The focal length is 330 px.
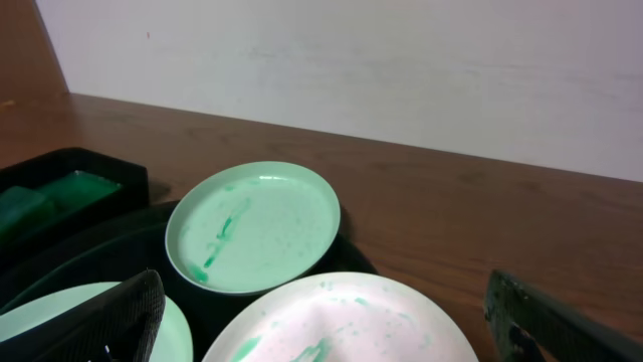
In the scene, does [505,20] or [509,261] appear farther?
[505,20]

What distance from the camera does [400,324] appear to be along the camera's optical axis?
0.250 meters

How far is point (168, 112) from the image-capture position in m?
0.769

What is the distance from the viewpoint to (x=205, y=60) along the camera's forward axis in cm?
69.3

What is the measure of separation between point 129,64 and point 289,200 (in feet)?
2.136

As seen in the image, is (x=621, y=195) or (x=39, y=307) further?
(x=621, y=195)

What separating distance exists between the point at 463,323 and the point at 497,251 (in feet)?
0.375

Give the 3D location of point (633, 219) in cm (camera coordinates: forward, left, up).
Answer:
(40.9, -39.8, -5.1)

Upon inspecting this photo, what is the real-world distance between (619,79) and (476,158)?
207 millimetres

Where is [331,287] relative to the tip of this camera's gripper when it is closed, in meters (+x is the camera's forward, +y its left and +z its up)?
(0.180, -0.011, -0.056)

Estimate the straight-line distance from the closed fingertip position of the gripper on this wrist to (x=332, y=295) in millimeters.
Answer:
188

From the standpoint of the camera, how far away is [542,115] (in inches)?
19.60

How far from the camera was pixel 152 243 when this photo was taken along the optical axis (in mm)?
364

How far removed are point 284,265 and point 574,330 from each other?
0.281 m

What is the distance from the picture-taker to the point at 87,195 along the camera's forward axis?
45.0 cm

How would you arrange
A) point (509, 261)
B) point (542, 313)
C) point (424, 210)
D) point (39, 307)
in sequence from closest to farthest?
point (542, 313) < point (39, 307) < point (509, 261) < point (424, 210)

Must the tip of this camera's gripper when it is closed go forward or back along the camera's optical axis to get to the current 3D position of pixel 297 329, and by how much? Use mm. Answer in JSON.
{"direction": "forward", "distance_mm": 164}

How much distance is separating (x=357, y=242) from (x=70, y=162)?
0.446 meters

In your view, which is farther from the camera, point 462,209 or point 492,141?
point 492,141

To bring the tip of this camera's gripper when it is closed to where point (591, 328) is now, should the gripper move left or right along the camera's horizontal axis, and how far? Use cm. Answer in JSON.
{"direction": "right", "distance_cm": 5.5}

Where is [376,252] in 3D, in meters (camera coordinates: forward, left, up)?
(0.358, -0.063, -0.080)

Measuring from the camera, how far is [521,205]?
1.428 ft

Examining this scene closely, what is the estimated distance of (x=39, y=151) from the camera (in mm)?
581

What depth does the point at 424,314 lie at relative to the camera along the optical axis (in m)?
0.247

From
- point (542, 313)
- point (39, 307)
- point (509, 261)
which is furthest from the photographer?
point (509, 261)

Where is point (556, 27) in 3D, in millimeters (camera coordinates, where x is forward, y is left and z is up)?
(446, -328, 210)

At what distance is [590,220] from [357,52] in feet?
1.372
